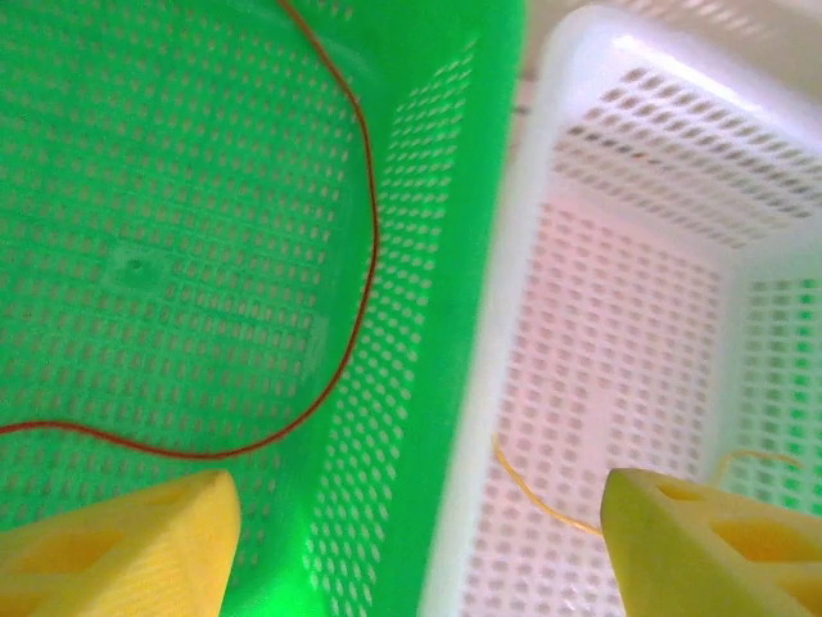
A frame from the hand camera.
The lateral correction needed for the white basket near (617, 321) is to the right.
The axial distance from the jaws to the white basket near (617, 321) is 21.3cm.
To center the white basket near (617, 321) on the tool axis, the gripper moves 12.6cm to the right and 7.3cm down.
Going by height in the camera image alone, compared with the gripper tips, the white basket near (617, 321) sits higher.
